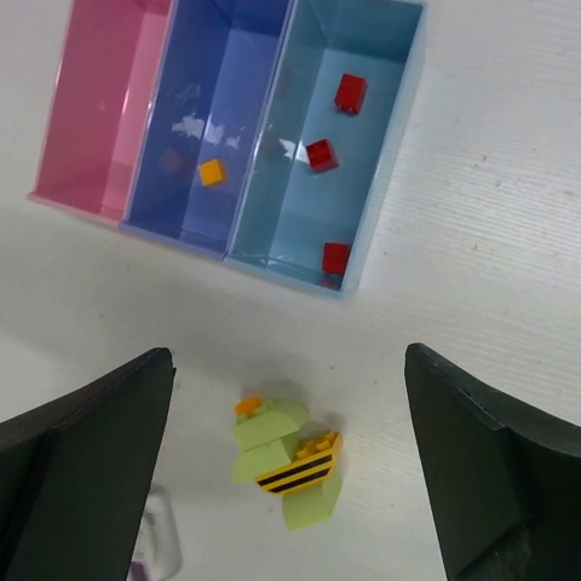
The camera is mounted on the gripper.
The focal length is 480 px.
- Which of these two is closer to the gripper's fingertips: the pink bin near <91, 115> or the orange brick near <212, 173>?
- The orange brick.
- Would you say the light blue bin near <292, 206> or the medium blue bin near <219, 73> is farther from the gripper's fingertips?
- The medium blue bin.
